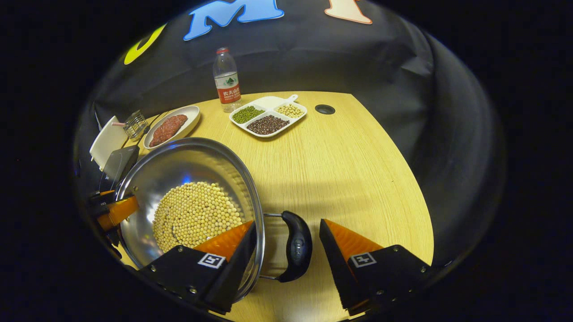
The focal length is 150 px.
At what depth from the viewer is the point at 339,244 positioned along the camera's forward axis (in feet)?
0.299

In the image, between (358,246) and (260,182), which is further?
(260,182)

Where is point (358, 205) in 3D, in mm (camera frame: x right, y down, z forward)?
(97, 63, 171)

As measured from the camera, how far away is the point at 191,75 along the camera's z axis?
0.326 metres

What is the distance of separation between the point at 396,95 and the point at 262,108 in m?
0.471

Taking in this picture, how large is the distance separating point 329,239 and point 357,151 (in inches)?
7.45

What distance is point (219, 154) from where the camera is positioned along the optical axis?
16.3 centimetres

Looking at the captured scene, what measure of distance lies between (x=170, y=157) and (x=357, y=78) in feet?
1.870

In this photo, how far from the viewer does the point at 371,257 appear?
0.197 feet

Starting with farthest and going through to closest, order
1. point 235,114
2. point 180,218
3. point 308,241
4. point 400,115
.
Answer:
point 400,115 → point 235,114 → point 180,218 → point 308,241

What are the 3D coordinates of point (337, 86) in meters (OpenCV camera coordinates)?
(0.176, -0.307, 0.411)

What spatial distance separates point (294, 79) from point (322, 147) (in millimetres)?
321

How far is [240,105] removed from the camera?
1.177 ft

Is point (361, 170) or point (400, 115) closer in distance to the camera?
point (361, 170)

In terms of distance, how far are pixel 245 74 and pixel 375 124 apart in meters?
0.426

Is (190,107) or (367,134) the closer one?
(367,134)

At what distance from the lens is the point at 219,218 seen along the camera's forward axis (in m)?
0.167

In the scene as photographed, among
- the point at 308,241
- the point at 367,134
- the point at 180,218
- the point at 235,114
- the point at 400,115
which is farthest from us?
the point at 400,115

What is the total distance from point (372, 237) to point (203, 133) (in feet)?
1.342

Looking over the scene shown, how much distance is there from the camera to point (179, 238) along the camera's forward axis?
135 millimetres

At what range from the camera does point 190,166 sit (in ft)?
0.634

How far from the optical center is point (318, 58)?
12.63 inches

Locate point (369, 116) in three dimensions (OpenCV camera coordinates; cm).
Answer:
(22.2, -14.9, 32.3)
